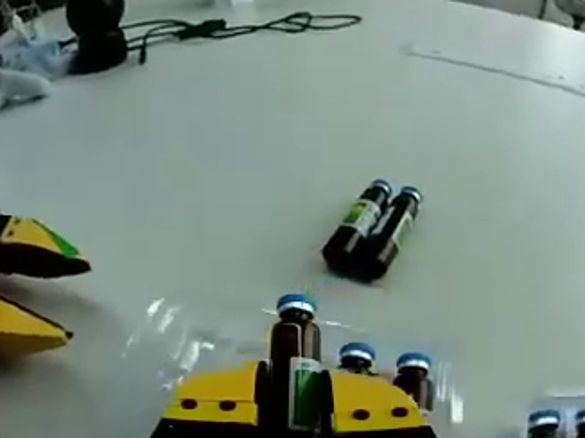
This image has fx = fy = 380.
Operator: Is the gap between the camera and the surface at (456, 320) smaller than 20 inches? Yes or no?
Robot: yes
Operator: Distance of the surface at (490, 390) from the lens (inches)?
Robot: 5.7 inches
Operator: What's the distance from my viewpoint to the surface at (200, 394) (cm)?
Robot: 8.9 centimetres
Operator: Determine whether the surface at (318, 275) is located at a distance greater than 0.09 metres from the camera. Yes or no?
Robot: yes
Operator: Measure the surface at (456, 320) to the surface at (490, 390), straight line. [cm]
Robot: 4.2 centimetres
